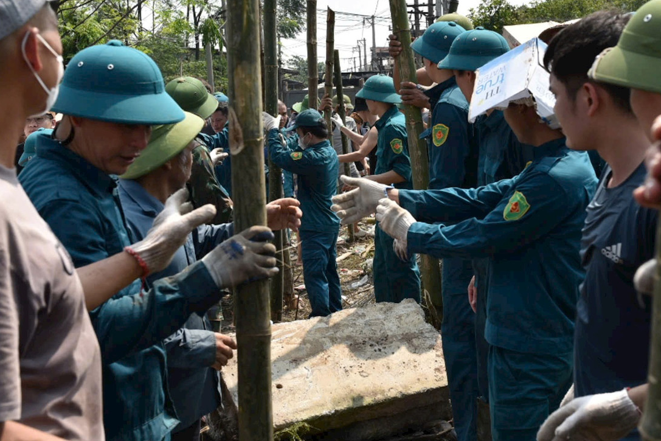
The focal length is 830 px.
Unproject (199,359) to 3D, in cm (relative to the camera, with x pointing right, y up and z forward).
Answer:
(-52, -55, 339)

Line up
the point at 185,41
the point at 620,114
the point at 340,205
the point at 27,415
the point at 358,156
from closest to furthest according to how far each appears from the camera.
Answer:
the point at 27,415, the point at 620,114, the point at 340,205, the point at 358,156, the point at 185,41

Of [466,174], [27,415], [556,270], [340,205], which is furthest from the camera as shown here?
[466,174]

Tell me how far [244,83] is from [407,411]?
372 centimetres

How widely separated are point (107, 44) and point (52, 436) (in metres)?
1.78

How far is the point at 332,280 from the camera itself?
9187 millimetres

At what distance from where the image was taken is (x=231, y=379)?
18.6ft

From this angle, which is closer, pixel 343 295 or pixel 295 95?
pixel 343 295

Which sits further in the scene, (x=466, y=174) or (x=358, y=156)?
(x=358, y=156)

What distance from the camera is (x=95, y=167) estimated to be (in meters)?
2.78

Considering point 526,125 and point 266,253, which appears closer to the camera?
point 266,253

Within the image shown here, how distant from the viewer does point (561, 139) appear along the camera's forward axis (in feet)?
12.2

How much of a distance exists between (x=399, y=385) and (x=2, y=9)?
439 centimetres

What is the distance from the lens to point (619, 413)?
2340mm

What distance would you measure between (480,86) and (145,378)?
2.38 metres

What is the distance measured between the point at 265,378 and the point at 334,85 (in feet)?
52.0

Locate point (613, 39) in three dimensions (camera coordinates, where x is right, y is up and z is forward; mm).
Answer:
(996, 637, 2829)

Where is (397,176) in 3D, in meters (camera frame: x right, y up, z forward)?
(0.63, 0.41, 7.71)

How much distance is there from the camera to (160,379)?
117 inches

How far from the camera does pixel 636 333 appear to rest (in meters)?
2.50

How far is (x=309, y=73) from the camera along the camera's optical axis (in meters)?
10.2

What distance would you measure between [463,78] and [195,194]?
2.00m

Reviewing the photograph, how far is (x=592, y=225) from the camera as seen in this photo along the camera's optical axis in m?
2.62
